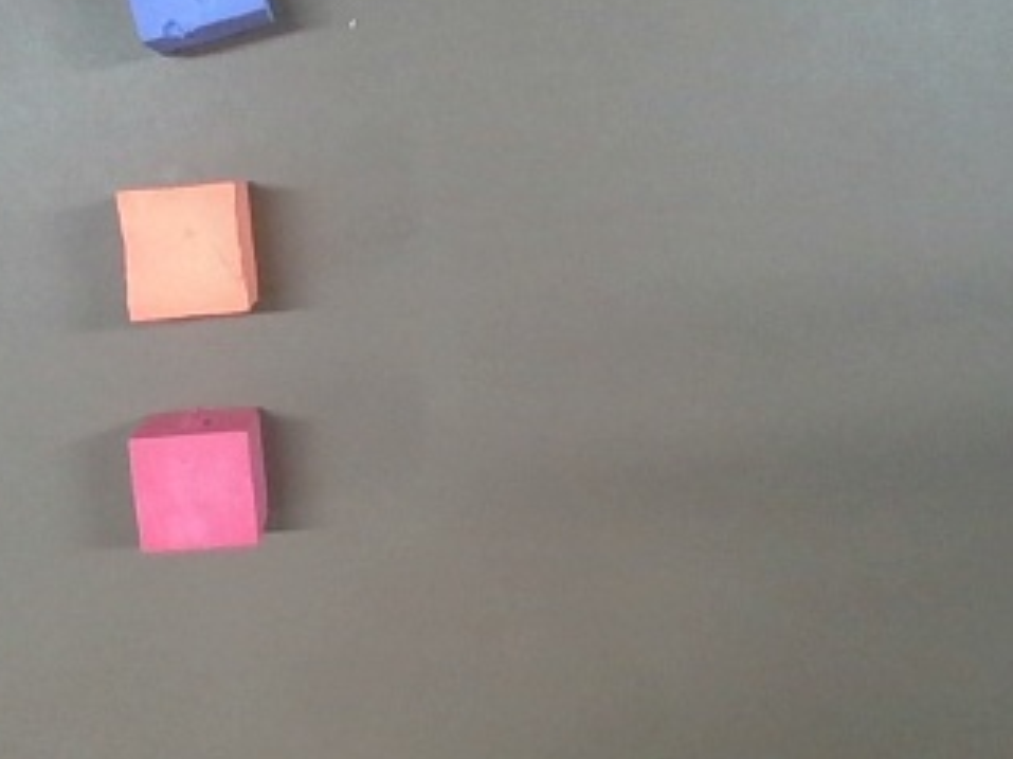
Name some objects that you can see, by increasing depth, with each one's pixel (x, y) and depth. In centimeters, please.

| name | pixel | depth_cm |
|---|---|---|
| orange cube | [188, 252] | 59.2 |
| pink cube | [198, 481] | 61.1 |

